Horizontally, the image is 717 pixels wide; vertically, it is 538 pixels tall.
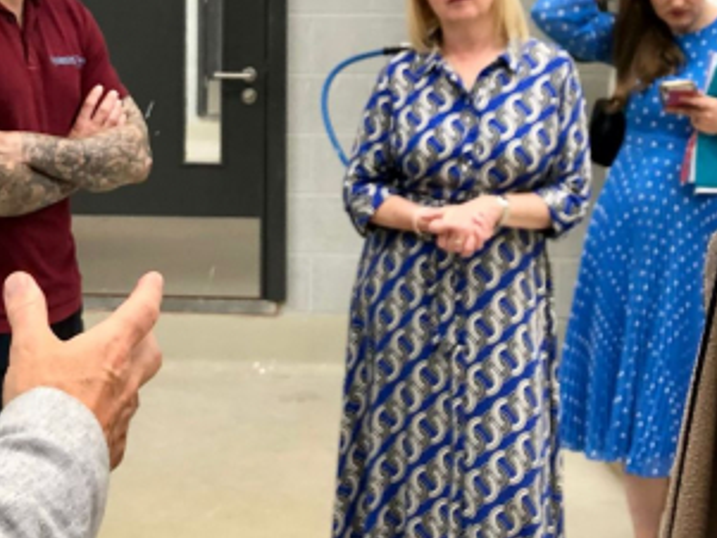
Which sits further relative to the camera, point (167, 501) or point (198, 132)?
point (198, 132)

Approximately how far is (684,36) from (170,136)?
7.56 ft

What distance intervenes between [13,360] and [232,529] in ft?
10.00

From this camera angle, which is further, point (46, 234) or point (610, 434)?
point (610, 434)

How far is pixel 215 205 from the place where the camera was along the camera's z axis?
217 inches

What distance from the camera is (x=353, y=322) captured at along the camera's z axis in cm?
316

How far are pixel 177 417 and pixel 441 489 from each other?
1956mm

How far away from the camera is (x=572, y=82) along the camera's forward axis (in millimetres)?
3141

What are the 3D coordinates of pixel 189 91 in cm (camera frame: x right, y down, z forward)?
(-61, -64, 541)

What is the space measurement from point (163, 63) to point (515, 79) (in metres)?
2.56

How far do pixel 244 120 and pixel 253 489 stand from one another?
164 centimetres

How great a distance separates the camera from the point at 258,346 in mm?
5507

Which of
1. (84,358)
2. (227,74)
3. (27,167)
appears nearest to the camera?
(84,358)

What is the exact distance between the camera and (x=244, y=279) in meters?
5.56

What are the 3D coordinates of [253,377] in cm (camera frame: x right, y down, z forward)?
(-37, 38, 536)

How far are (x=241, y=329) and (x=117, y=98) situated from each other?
2.55 meters

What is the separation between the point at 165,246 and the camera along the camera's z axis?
5579 millimetres

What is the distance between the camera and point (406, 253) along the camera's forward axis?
3.05m

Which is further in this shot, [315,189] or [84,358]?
[315,189]

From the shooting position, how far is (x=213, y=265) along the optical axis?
5.58 m

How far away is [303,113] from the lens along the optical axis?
546 centimetres

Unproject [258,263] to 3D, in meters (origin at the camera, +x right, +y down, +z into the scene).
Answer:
(-0.37, -0.02, 5.55)

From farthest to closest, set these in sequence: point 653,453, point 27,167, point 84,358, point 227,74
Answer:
1. point 227,74
2. point 653,453
3. point 27,167
4. point 84,358
